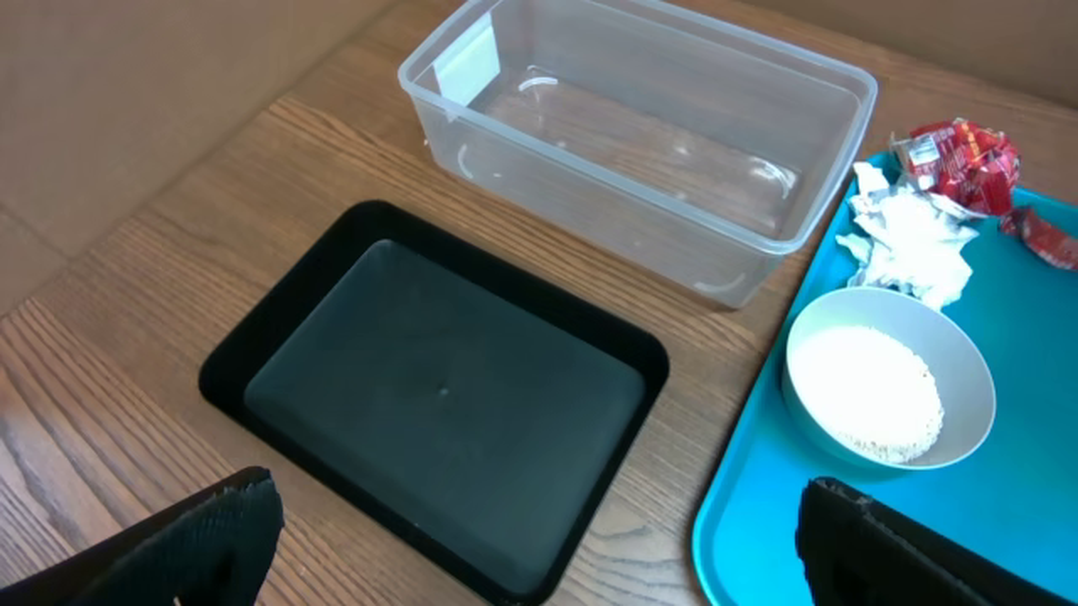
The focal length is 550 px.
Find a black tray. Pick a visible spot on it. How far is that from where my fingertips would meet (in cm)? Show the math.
Where the fingertips would meet: pixel (535, 497), depth: about 9.5 cm
Black tray: pixel (447, 386), depth: about 39.1 cm
Ahead = object depth - fingertip depth = 39.1 - 9.5 = 29.6 cm
Right of the fingertips: about -6.6 cm
Down from the fingertips: about 2.5 cm
Distance = sqrt(ahead^2 + right^2 + down^2) = sqrt(29.6^2 + (-6.6)^2 + 2.5^2) = 30.4 cm
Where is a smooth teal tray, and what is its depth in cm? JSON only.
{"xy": [997, 502], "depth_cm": 33.8}
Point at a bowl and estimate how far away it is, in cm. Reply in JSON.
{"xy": [863, 305], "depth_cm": 36.8}
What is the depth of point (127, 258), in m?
0.458
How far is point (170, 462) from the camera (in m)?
0.373
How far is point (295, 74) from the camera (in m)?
0.553
